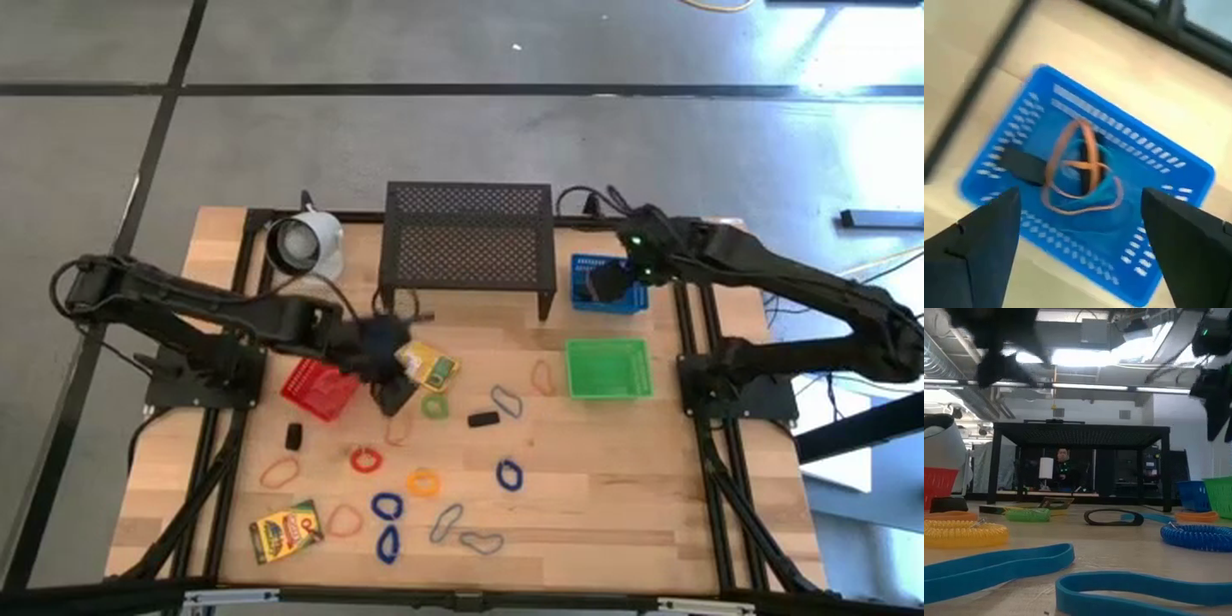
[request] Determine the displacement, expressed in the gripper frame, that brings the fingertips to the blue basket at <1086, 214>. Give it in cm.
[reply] 1.3 cm to the right, 7.9 cm down, 11.1 cm forward
